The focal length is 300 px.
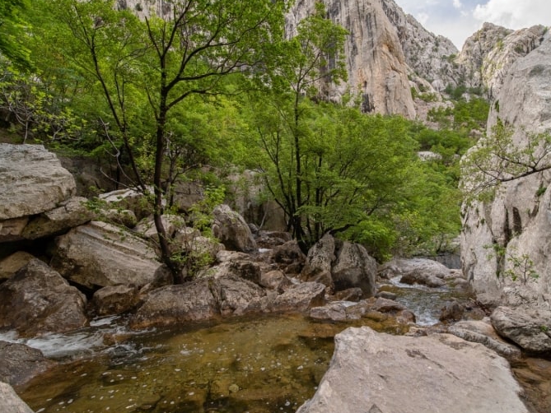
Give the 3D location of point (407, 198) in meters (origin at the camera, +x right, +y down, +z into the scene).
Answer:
(5.52, -0.33, 11.79)

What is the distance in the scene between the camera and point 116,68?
26.9 ft

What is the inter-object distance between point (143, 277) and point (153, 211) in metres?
2.81

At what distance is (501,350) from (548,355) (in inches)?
32.1

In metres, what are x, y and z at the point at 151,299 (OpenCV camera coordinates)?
(-3.08, 2.40, 8.37)

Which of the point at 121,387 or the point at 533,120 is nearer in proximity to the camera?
the point at 121,387

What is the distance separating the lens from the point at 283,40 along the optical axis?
779 cm

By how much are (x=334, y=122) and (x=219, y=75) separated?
5957 mm

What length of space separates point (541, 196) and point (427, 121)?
64.8m

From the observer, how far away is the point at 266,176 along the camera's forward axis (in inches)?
583

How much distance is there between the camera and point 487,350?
475 centimetres

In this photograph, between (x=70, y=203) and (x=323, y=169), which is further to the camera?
(x=323, y=169)

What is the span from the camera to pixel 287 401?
4.54 metres

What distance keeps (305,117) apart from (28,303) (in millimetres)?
10227

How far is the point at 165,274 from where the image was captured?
9757 mm

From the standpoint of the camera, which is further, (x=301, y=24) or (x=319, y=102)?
(x=319, y=102)

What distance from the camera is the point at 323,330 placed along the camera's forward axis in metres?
7.21

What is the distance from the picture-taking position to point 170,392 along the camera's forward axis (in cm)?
497

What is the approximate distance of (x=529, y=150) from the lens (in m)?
8.41

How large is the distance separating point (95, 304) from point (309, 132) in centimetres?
892

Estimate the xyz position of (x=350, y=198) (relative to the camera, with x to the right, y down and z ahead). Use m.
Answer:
(3.13, -0.32, 11.82)

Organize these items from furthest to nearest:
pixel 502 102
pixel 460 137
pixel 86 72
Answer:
pixel 460 137 > pixel 502 102 > pixel 86 72

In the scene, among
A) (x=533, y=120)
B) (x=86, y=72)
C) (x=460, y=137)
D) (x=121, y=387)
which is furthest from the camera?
(x=460, y=137)
